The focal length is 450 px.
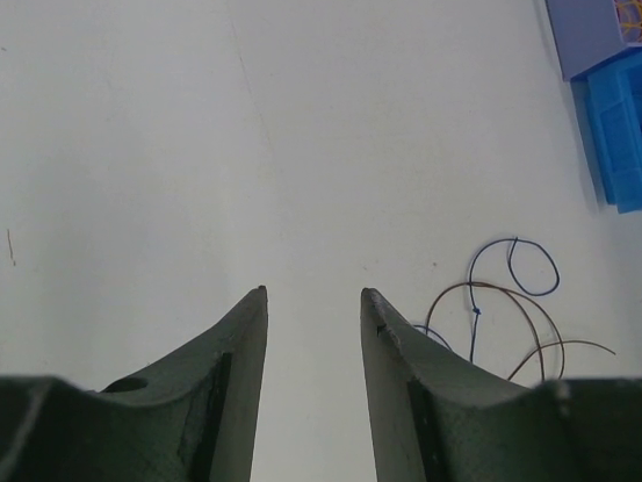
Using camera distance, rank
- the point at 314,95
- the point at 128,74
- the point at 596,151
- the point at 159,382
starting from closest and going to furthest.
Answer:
the point at 159,382 < the point at 128,74 < the point at 314,95 < the point at 596,151

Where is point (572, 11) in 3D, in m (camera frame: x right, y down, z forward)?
(0.271, -0.247, 0.486)

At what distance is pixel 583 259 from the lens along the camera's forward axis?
0.48 meters

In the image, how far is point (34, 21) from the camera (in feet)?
1.10

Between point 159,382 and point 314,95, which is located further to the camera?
point 314,95

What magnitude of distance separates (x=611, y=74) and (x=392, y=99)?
235mm

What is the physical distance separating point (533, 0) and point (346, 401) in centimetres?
48.0

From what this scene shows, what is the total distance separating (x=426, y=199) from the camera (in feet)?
1.40

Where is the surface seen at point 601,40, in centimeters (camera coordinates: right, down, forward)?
(28.6, -20.4, 46.1)

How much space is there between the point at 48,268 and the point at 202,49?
211 millimetres

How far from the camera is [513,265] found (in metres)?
0.45

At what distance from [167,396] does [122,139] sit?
0.32 meters

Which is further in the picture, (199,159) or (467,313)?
(467,313)

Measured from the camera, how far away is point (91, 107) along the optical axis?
0.34m

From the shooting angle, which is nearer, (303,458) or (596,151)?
(303,458)

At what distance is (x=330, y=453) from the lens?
36.3cm

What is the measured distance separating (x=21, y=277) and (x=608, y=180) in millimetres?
557

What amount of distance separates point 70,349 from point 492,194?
39.3cm

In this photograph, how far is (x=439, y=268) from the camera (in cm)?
42.1

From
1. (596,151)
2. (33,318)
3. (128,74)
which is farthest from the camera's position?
(596,151)

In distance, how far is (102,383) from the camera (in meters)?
0.32

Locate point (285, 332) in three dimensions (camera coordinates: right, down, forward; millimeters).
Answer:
(-29, 74, 364)

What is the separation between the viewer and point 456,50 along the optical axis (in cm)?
46.4
